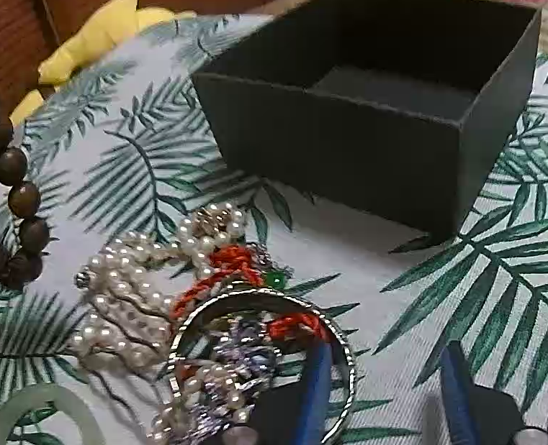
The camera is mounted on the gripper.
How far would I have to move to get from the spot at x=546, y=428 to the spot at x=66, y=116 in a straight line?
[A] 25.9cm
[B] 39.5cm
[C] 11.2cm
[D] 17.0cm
B
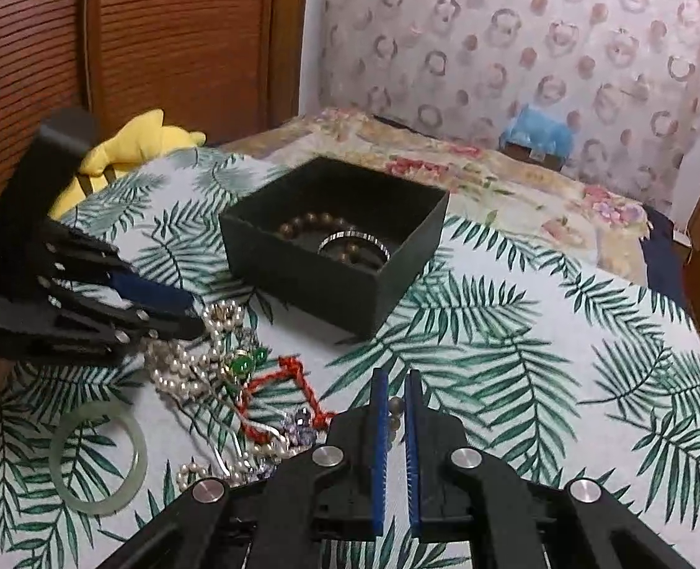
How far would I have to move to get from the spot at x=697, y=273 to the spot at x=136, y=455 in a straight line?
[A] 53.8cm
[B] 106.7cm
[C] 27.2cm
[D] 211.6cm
D
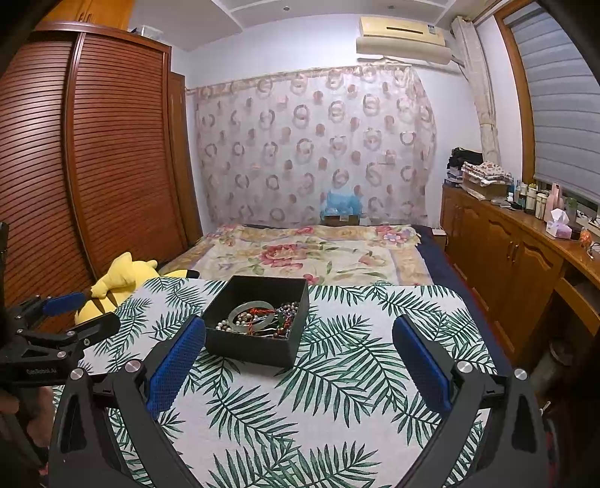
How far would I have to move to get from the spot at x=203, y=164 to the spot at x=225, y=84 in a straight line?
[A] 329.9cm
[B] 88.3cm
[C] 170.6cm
B
